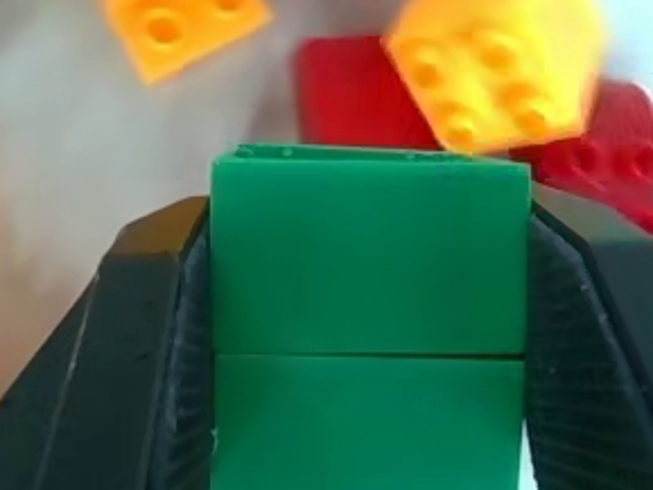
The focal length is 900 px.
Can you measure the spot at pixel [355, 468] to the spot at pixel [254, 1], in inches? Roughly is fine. Approximately 4in.
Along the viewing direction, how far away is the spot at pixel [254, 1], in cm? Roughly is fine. Depth: 16cm.
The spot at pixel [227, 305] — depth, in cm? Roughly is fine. The spot at pixel [227, 305] sits about 9cm away.
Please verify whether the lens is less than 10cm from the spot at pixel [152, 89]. No.
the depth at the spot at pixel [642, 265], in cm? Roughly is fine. I'd say 8cm.
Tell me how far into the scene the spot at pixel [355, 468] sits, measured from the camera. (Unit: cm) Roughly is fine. Close to 9cm.
